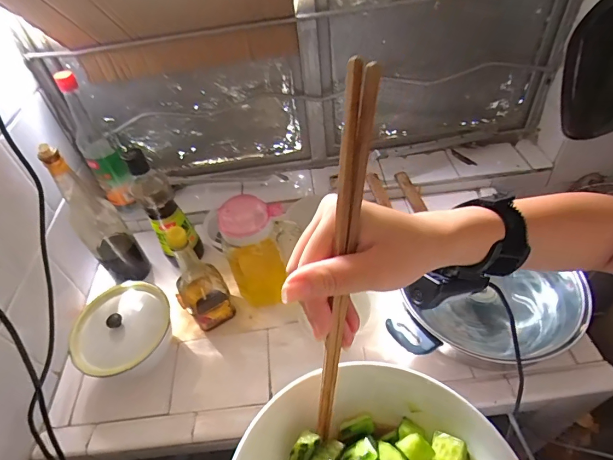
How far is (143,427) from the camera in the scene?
56.3 cm

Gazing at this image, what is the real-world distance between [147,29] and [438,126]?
23.91 inches

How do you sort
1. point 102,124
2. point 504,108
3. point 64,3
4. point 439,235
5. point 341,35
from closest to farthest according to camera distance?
point 439,235 < point 64,3 < point 341,35 < point 102,124 < point 504,108

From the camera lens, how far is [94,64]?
0.685m

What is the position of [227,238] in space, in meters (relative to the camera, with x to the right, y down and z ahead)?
(-0.114, 0.012, 0.559)

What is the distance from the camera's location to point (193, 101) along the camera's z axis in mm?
766

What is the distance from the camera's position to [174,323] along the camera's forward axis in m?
0.681

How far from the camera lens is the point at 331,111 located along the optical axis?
80.2 centimetres

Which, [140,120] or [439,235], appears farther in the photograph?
[140,120]

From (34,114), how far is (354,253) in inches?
27.89

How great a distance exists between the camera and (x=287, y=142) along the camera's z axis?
0.854 metres

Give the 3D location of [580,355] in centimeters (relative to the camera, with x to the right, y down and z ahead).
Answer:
(40.4, 18.5, 56.9)

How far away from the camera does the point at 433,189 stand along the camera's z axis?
0.821 meters

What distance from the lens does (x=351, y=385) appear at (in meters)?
0.282

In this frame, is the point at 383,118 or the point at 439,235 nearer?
the point at 439,235

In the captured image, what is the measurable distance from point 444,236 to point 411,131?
691mm

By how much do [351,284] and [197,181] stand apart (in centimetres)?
68.9

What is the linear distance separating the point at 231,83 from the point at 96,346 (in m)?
0.523

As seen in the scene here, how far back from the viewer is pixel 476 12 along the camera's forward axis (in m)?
0.700

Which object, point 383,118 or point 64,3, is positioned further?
point 383,118

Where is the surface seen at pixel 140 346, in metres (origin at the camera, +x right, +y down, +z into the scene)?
(-0.246, 0.173, 0.575)

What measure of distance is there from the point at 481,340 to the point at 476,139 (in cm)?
45.1

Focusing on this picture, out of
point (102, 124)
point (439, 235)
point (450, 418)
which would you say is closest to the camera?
point (439, 235)
